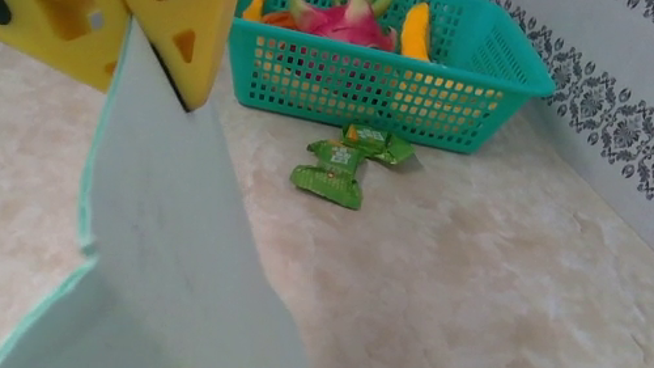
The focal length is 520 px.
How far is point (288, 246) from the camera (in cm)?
42.5
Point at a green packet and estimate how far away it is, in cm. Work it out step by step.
Position in the image: (382, 146)
Edge pixels: (343, 133), (412, 156)
Span in the image = √((412 - 343)² + (156 - 133)²) = 73 px
Physical span ≈ 7.5 cm
Distance = focal length × physical span / span in the image = 520 × 7.5 / 73 = 53.4 cm
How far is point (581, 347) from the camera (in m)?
0.406
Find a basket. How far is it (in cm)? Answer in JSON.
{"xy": [450, 102], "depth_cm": 52.5}
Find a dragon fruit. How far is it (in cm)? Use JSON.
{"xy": [351, 21], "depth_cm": 54.0}
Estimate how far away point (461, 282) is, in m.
0.434
